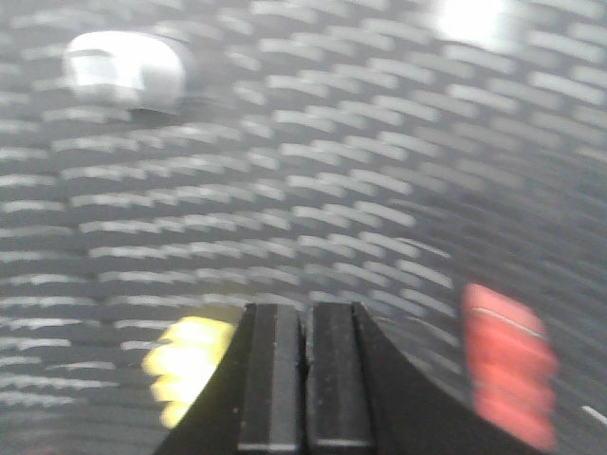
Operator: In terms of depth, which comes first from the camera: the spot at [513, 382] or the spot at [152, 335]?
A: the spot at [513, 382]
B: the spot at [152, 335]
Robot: A: the spot at [513, 382]
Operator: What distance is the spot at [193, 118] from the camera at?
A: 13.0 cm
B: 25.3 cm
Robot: B: 25.3 cm
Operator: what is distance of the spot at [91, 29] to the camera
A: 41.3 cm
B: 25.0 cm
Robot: B: 25.0 cm
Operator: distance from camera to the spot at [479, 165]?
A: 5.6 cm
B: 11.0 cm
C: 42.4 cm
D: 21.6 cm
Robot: D: 21.6 cm
